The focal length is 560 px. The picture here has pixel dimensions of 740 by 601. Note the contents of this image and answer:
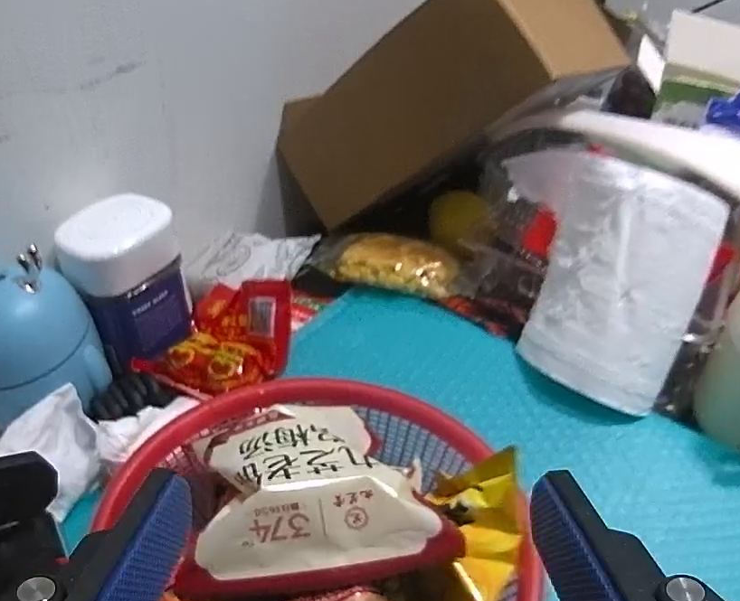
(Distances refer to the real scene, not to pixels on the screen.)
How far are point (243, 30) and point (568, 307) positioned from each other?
297mm

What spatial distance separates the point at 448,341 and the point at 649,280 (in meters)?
0.13

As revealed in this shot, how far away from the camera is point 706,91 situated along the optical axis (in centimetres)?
43.0

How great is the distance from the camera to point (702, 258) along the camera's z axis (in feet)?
0.87

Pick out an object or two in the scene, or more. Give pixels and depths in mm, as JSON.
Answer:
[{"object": "blue antlered gadget", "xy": [30, 343], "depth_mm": 244}, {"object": "cardboard box", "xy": [446, 72], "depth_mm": 327}]

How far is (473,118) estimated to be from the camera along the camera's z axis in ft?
1.10

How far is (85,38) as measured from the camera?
0.902 feet

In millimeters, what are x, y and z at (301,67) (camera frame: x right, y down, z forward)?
(-56, -195, 434)

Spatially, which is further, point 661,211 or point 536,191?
point 536,191

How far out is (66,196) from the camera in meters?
0.31

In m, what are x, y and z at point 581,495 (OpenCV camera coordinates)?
(0.043, 0.039, 0.101)

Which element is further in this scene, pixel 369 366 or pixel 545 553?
pixel 369 366

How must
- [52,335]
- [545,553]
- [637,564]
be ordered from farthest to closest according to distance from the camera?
[52,335] → [545,553] → [637,564]

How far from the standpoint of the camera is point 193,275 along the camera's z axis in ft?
1.26

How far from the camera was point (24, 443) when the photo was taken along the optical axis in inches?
9.24

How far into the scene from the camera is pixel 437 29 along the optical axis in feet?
1.03

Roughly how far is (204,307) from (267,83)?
0.19 meters

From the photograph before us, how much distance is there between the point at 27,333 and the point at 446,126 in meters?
0.28
